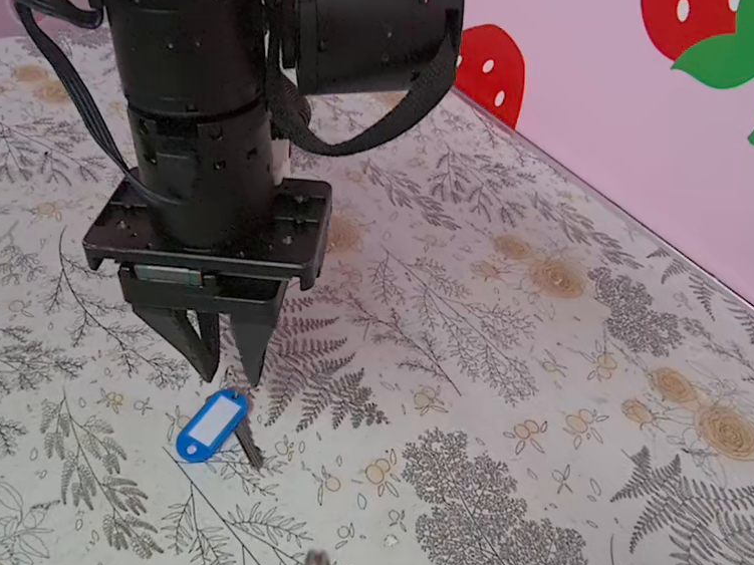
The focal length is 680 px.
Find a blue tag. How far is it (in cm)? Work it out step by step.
Position in the image: (223, 410)
Edges: (184, 460), (238, 395)
Apparent span = √((238 − 184)² + (460 − 395)²) = 85 px
Real span ≈ 4.3 cm
Depth = focal length × real span ÷ apparent span = 680 × 4.3 ÷ 85 = 34.4 cm
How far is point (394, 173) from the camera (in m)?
0.57
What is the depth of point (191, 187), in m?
0.26
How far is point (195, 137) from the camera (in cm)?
25.2
